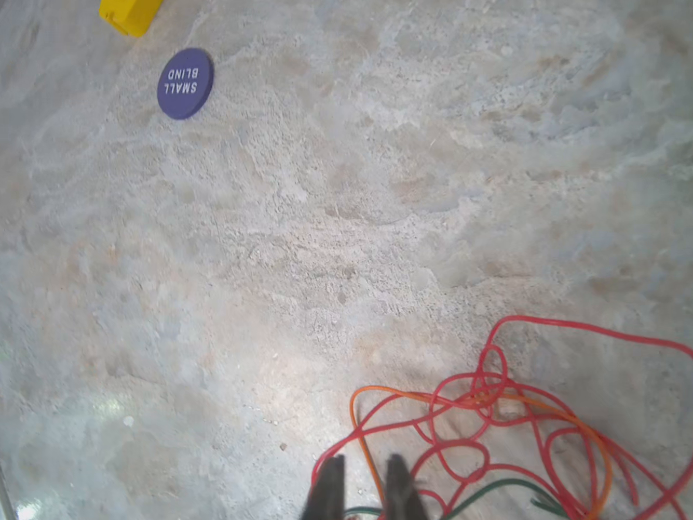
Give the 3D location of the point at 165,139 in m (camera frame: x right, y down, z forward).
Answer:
(-0.133, -0.082, 0.265)

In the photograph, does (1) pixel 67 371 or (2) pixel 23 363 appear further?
(2) pixel 23 363

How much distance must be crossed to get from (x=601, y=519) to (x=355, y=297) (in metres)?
0.14

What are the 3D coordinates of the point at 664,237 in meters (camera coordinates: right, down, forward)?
(0.132, -0.009, 0.139)

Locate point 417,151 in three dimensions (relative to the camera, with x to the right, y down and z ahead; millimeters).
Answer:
(38, -54, 187)

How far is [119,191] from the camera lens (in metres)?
0.28

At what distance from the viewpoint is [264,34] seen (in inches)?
9.54

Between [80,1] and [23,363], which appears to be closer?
[23,363]

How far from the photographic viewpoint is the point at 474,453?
6.09 inches

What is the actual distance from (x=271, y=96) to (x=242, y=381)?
0.17 metres

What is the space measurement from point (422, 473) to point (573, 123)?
169mm

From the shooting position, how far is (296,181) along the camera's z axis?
215 millimetres

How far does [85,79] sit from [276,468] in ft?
1.11

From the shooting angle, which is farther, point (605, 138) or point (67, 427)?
point (67, 427)

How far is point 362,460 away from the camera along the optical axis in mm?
174

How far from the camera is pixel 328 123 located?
8.35 inches

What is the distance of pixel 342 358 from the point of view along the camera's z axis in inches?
7.34

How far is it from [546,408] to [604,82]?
140mm

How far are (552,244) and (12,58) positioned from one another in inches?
20.10

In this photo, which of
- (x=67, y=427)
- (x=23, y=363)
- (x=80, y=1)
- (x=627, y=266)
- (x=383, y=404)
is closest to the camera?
(x=627, y=266)

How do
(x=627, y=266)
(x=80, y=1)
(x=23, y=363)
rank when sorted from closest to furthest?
(x=627, y=266) → (x=23, y=363) → (x=80, y=1)

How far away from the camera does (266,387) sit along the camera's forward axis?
202 millimetres

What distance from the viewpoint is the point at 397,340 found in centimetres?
17.6
